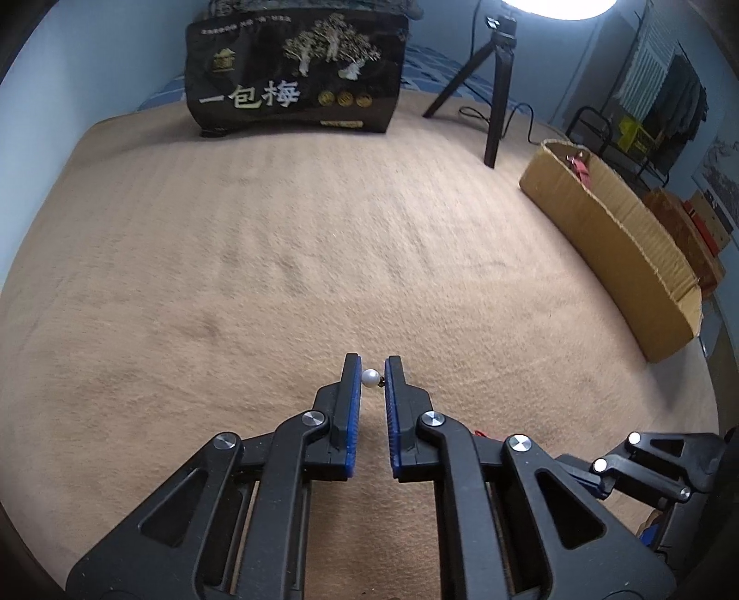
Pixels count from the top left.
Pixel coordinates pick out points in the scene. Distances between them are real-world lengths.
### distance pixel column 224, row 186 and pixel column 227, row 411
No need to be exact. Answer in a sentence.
The segment joining pixel column 224, row 186 and pixel column 227, row 411 has a length of 7 in.

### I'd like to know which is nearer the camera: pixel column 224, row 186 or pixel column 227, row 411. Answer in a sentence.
Weighing pixel column 224, row 186 against pixel column 227, row 411 for camera distance, the nearer is pixel column 227, row 411.

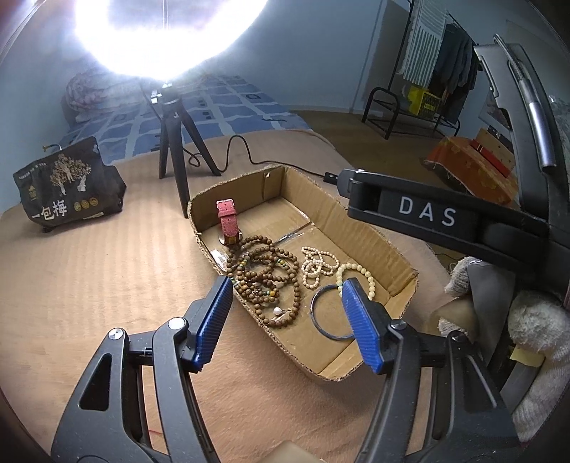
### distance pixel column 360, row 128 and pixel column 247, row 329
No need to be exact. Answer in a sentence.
The segment joining pixel column 360, row 128 and pixel column 247, row 329 has a length of 71 in.

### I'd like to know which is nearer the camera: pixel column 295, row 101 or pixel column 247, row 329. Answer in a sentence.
Weighing pixel column 295, row 101 against pixel column 247, row 329 for camera distance, the nearer is pixel column 247, row 329.

